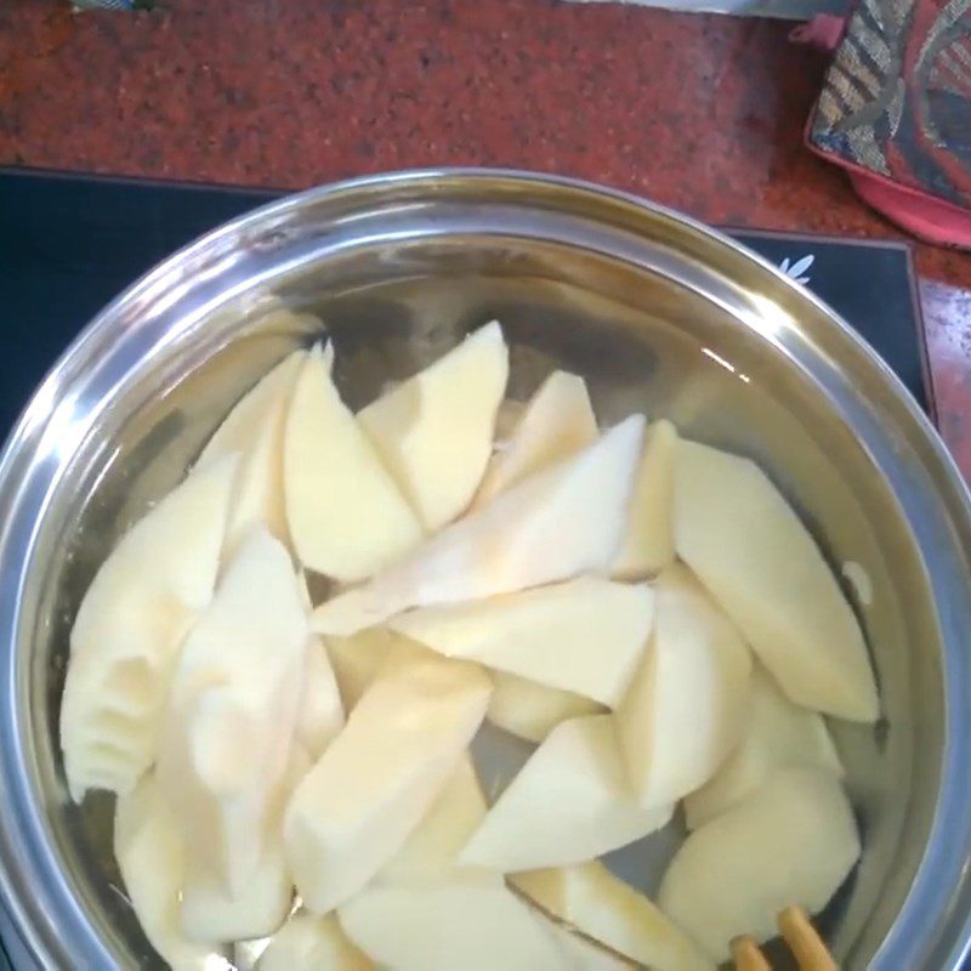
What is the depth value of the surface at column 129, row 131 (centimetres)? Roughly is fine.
~57cm
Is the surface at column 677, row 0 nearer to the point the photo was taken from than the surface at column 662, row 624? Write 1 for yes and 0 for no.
0
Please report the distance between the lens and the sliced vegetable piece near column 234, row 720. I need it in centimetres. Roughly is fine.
~47cm
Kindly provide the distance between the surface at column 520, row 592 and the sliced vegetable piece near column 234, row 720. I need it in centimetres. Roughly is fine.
~9cm
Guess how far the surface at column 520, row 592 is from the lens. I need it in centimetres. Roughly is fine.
~50cm
